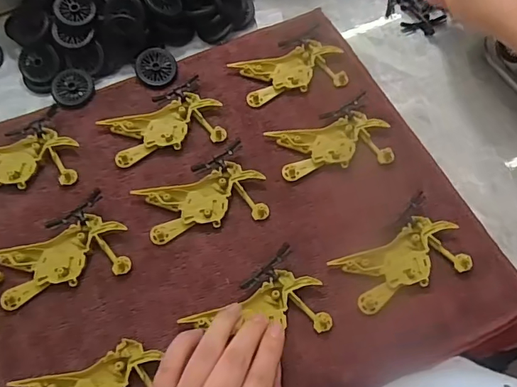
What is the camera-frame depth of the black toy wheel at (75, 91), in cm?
42.3
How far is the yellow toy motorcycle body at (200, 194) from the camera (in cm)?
38.2
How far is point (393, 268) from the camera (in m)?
0.358
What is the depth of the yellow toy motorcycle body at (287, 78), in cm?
43.4
